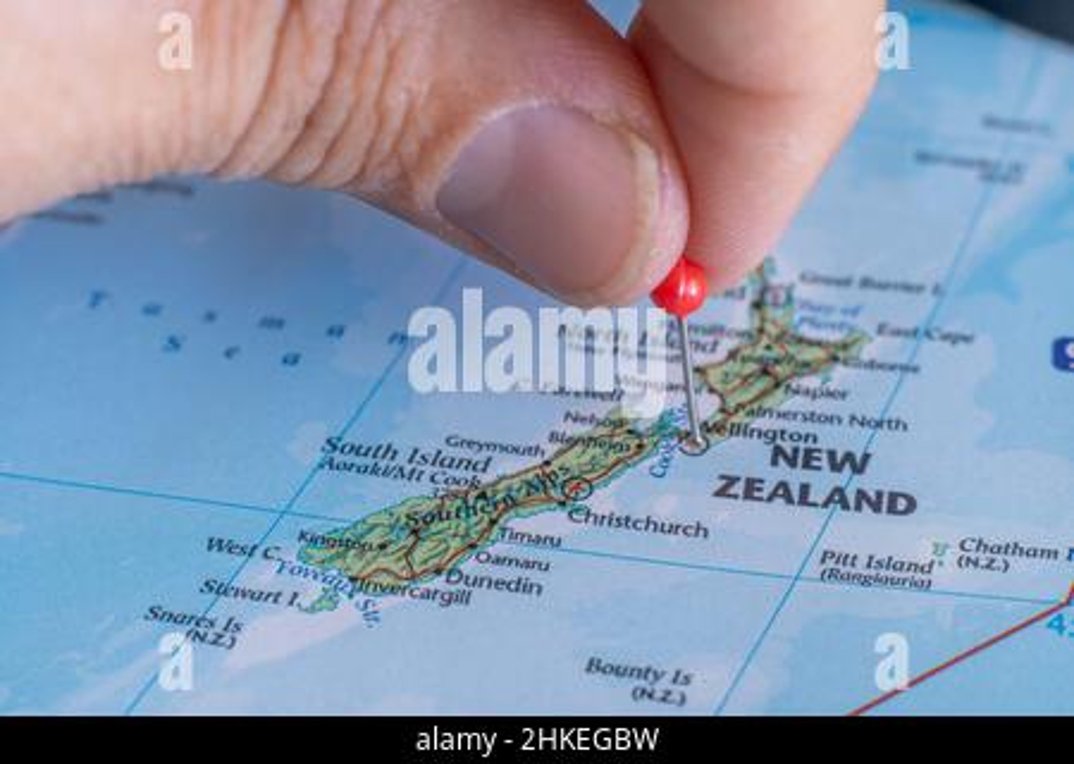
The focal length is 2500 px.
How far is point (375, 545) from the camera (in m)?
0.187
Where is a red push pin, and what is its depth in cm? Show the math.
Location: (681, 306)
Opposite edges: (681, 259), (695, 454)
Span in pixels = √((695 - 681)² + (454 - 259)²) = 196 px
Actual span ≈ 1.5 cm
Distance = focal length × actual span / span in pixels = 2500 × 1.5 / 196 = 19.1 cm
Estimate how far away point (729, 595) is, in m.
0.181
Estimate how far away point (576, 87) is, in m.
0.179
